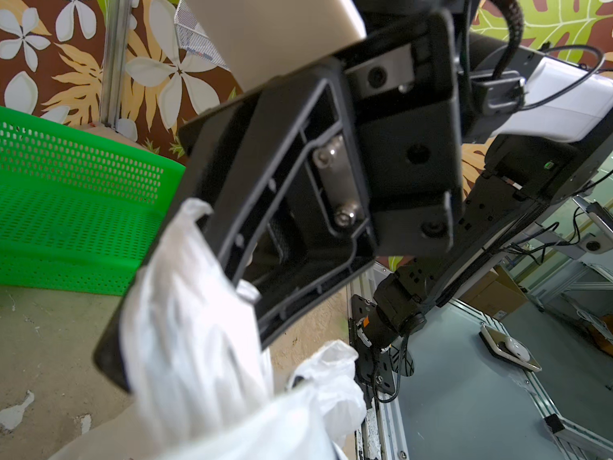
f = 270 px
Quick one: fingertip distance to the plastic bag located at column 235, row 430 (centimeters)?
4.4 centimeters.
